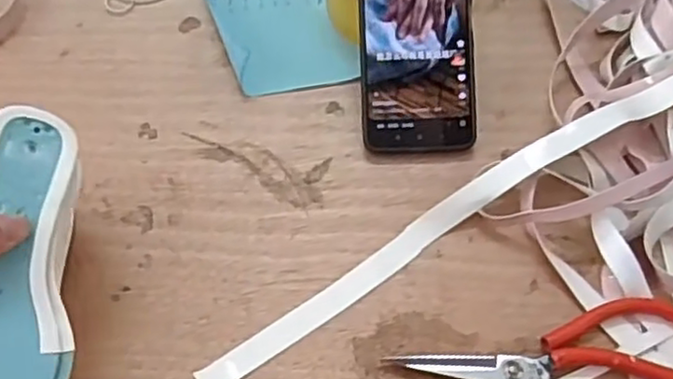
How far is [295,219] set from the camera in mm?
455

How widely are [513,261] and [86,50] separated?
35.9cm

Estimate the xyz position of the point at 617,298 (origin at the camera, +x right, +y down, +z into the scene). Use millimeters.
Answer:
(172, 68, 411)

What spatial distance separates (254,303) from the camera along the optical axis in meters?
0.420

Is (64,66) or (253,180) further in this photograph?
(64,66)

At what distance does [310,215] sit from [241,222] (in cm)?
4.6

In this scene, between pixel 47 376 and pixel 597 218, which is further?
pixel 597 218

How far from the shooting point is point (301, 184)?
0.471m

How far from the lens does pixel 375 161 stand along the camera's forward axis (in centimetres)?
47.7

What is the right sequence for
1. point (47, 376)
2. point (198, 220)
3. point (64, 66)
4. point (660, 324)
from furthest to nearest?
1. point (64, 66)
2. point (198, 220)
3. point (660, 324)
4. point (47, 376)

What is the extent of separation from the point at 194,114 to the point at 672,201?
0.329m

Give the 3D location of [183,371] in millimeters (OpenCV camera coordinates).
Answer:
(-92, 109, 399)

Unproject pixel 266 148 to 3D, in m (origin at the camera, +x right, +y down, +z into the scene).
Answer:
(-0.050, -0.027, 0.487)

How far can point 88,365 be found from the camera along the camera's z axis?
399 millimetres

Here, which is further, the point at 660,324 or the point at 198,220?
the point at 198,220

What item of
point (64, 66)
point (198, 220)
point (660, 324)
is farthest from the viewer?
point (64, 66)

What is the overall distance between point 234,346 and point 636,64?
343 mm

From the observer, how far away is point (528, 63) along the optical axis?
20.53 inches

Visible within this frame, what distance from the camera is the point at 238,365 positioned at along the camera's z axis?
0.397 meters

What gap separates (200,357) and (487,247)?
0.194m

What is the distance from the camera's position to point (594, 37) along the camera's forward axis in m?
0.534

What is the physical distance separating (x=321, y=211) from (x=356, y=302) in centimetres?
7.0

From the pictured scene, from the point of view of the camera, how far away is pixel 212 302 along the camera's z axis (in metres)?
0.421
